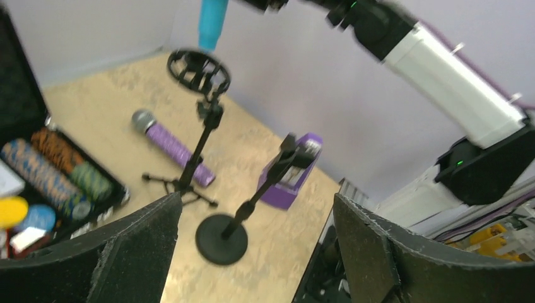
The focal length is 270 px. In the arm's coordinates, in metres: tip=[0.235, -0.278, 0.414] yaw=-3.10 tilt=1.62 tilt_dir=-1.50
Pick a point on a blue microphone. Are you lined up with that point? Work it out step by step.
Blue microphone: at (212, 19)
Spot straight below the gripper: below the image
Gap right in the image ≈ -0.061 m
Gap up in the image ≈ 0.274 m
Image right, in the arm's axes = (cos(yaw), sin(yaw)) = (cos(-3.10), sin(-3.10)) = (-0.999, -0.042)
Image up, in the arm's axes = (-sin(yaw), cos(yaw)) = (0.042, -0.999)
Move = gap right * image right + gap up * image up = -0.061 * (-0.999, -0.042) + 0.274 * (0.042, -0.999) = (0.072, -0.271) m
Goal = tip + move = (0.235, -0.278) + (0.072, -0.271) = (0.307, -0.549) m
Length of the move = sqrt(0.072^2 + (-0.271)^2) = 0.280 m
Lined up (within 0.02 m)? 0.280 >= 0.02, so no
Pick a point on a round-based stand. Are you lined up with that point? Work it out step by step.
Round-based stand: at (223, 252)
Spot straight below the gripper: below the image
Gap right in the image ≈ 0.088 m
Gap up in the image ≈ 0.149 m
Image right, in the arm's axes = (cos(yaw), sin(yaw)) = (cos(-3.10), sin(-3.10)) = (-0.999, -0.042)
Image up, in the arm's axes = (-sin(yaw), cos(yaw)) = (0.042, -0.999)
Move = gap right * image right + gap up * image up = 0.088 * (-0.999, -0.042) + 0.149 * (0.042, -0.999) = (-0.082, -0.153) m
Goal = tip + move = (0.235, -0.278) + (-0.082, -0.153) = (0.153, -0.431) m
Length of the move = sqrt((-0.082)^2 + (-0.153)^2) = 0.174 m
Lined up (within 0.02 m)? 0.174 >= 0.02, so no
